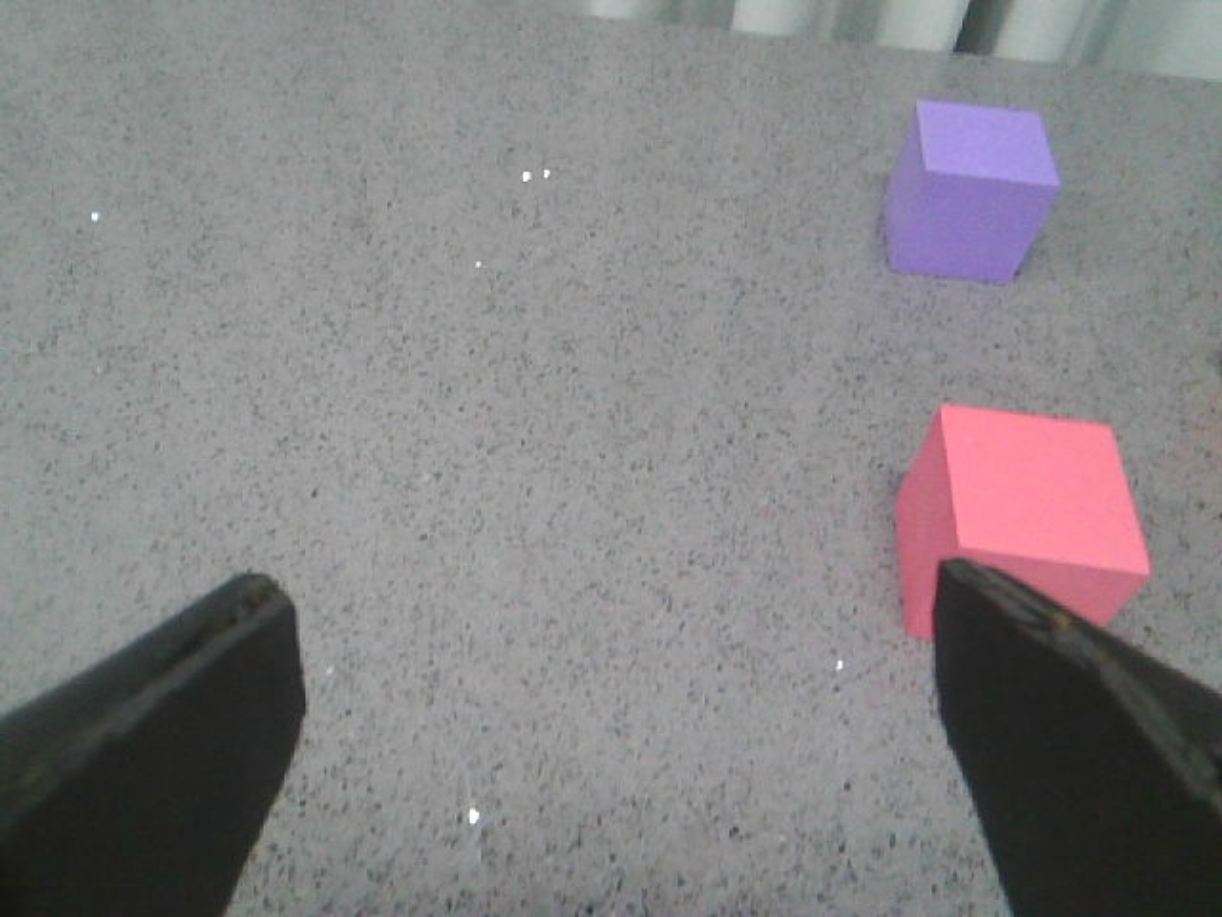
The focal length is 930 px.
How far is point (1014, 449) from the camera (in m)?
0.318
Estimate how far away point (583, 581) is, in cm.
34.6
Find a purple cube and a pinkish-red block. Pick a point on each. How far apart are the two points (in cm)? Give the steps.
Purple cube: pixel (974, 190), depth ~ 42.6 cm
Pinkish-red block: pixel (1024, 495), depth ~ 30.6 cm
Gap across the image ~ 13.2 cm
Depth gap = 42.6 - 30.6 = 12.0 cm
Total distance = sqrt(gap across the image**2 + depth gap**2) = sqrt(13.2**2 + 12.0**2) = 17.8 cm
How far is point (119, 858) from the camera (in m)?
0.071
